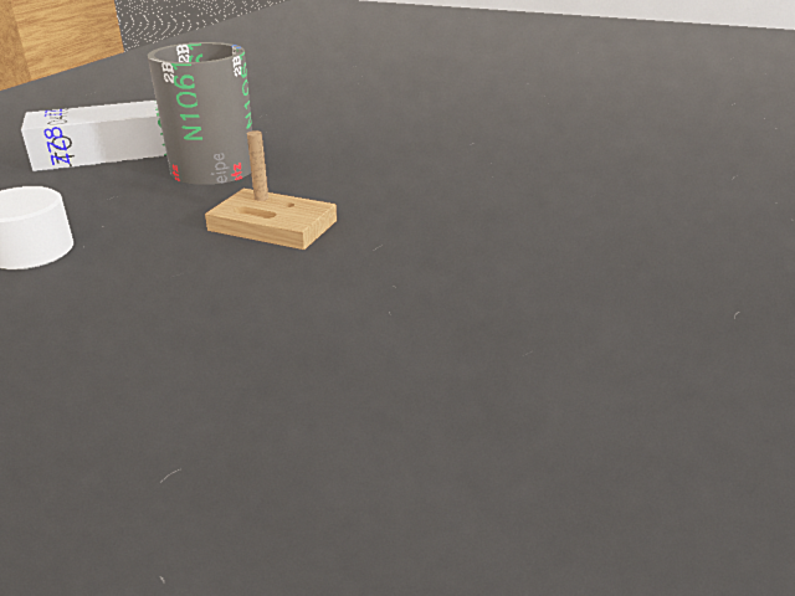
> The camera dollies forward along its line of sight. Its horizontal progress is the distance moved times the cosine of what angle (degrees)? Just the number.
32
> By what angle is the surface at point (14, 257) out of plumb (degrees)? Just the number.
0
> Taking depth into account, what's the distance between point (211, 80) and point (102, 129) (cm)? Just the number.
10.7
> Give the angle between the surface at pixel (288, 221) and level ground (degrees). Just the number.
1
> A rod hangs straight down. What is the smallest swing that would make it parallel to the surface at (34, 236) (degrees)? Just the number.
0
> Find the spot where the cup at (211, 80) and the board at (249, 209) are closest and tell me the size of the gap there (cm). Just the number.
4.0
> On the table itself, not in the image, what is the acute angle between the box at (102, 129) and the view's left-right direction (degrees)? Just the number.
20
